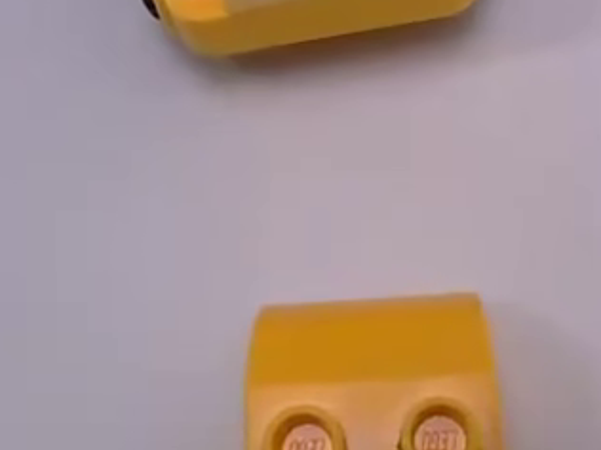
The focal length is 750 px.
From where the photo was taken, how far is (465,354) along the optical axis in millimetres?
88

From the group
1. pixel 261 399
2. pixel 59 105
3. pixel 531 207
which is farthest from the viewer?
pixel 59 105

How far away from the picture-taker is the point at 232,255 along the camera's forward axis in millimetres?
125

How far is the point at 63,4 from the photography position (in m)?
0.152

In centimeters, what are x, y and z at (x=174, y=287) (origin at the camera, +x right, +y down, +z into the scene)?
(-2.0, 1.0, 12.4)

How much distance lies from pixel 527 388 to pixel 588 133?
0.046 m

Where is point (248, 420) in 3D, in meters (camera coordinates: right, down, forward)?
(-0.006, 0.023, 0.089)

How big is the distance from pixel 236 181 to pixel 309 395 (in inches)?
2.04

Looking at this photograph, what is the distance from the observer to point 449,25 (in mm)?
137

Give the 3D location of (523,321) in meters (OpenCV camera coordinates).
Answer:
(0.035, 0.015, 0.112)

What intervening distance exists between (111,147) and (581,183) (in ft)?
0.267

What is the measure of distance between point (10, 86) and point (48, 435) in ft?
0.216

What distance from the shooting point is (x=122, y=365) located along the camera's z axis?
0.120 meters

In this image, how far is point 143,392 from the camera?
11.8cm

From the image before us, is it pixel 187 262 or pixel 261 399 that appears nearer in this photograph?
pixel 261 399

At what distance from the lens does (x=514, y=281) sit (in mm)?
115

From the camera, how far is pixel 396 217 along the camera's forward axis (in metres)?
0.123

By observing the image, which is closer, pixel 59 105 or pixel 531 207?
pixel 531 207

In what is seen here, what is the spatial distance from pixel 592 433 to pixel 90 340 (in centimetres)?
7.9

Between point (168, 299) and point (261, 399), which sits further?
point (168, 299)

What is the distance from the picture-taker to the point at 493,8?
0.137m

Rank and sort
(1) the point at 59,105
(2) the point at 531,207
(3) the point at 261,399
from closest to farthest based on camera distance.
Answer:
(3) the point at 261,399, (2) the point at 531,207, (1) the point at 59,105
